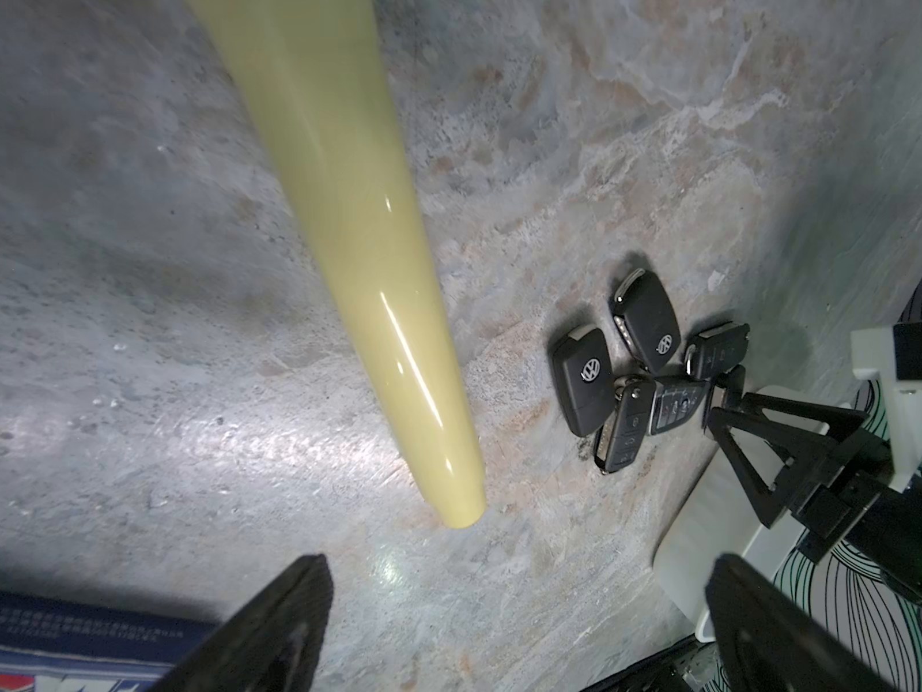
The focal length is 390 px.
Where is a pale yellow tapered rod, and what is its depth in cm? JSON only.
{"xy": [298, 49], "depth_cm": 8.6}
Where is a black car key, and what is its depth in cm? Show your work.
Position in the image: (643, 313)
Edge pixels: (619, 333), (673, 309)
Size in pixels = √((673 - 619)² + (333 - 309)²) = 59 px
Actual size ≈ 3.6 cm
Distance from the camera = focal length · actual size / size in pixels = 390 · 3.6 / 59 = 23.8 cm
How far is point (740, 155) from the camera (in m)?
0.241
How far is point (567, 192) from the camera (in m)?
0.178
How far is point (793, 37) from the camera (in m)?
0.230
